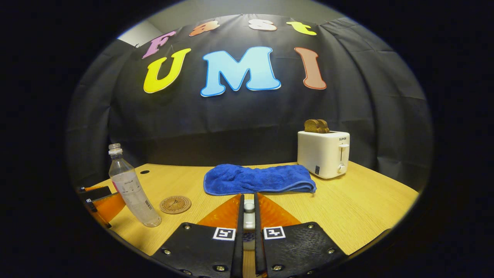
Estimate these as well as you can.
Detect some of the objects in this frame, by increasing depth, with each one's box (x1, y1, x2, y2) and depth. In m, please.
- round wooden coaster: [160, 196, 191, 214], 0.219 m
- white toaster: [297, 131, 350, 179], 0.306 m
- blue towel: [204, 164, 316, 195], 0.342 m
- blue letter M: [201, 47, 281, 97], 0.503 m
- brown letter I: [294, 47, 327, 90], 0.521 m

